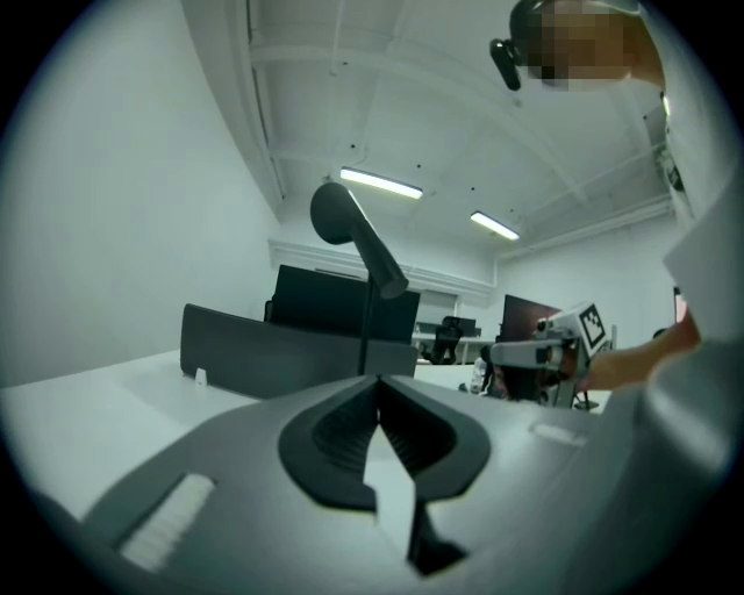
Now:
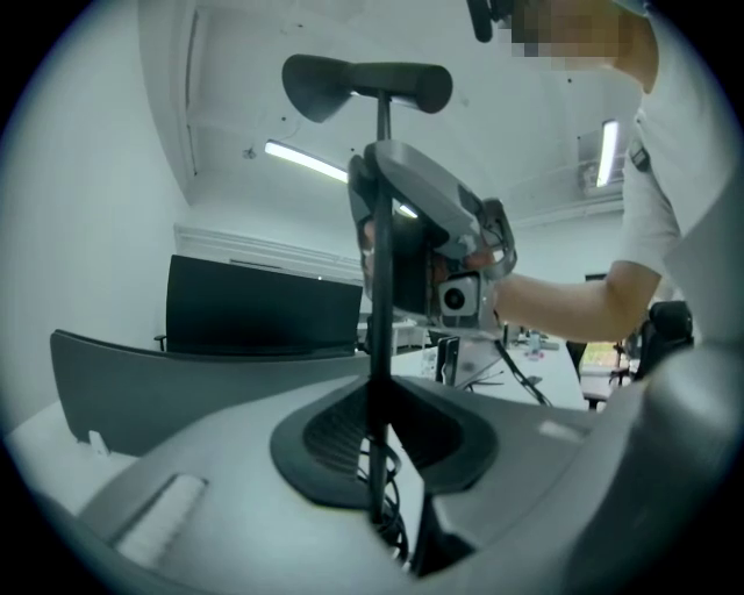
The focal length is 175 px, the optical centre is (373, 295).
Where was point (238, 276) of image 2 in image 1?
[326, 282]
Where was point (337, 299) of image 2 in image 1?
[398, 303]
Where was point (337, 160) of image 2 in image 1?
[405, 179]
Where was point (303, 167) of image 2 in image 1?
[376, 187]
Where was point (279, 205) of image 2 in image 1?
hidden
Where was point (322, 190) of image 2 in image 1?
[395, 207]
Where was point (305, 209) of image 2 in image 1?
[380, 225]
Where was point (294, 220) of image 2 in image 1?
hidden
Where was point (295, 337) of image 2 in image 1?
[363, 329]
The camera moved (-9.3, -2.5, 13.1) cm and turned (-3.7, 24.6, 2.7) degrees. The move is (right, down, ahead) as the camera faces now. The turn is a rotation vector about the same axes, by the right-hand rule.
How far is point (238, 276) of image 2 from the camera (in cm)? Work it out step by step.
Same point in image 1: (326, 282)
Lens distortion: too large to triangulate
Depth ≈ 40.6 cm
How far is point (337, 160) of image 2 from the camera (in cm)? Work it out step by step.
Same point in image 1: (405, 179)
Lens distortion: too large to triangulate
Depth ≈ 248.8 cm
